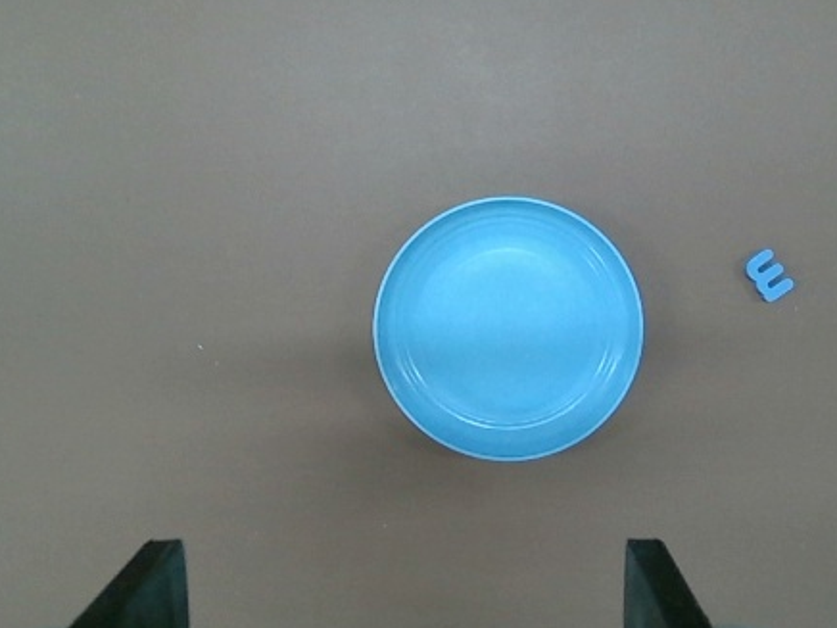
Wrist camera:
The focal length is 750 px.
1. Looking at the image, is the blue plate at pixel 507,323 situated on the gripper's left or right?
right
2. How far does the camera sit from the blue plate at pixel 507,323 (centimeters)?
56.3
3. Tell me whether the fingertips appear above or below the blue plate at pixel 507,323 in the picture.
below
